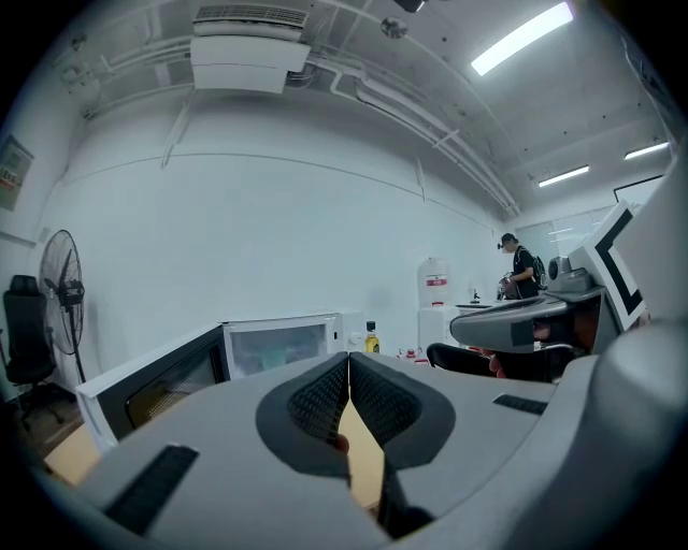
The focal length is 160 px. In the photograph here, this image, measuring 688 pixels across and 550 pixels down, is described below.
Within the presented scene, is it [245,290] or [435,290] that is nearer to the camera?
[245,290]

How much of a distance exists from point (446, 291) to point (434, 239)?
72.9 centimetres

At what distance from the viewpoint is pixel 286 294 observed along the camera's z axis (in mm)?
1031

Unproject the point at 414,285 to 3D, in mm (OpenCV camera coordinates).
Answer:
(683, 113, 1546)

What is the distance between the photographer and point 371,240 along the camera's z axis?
1370 millimetres

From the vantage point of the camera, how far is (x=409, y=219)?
5.331 ft

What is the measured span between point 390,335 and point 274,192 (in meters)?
1.488

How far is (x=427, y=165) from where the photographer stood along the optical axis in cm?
198.4

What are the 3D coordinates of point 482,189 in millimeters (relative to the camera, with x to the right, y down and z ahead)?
(3335, -2072, 3017)

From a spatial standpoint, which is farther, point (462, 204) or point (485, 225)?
point (485, 225)

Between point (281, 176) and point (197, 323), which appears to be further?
point (281, 176)

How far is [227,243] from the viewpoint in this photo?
893 millimetres

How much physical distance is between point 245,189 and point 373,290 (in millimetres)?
1240

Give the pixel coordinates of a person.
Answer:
[526, 271]

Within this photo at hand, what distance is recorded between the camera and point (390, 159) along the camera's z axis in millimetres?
1648

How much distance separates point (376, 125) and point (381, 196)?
3.888ft

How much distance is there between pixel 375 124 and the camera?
1.649 m

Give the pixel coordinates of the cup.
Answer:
[280, 352]

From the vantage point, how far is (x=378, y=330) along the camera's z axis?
4.278 ft
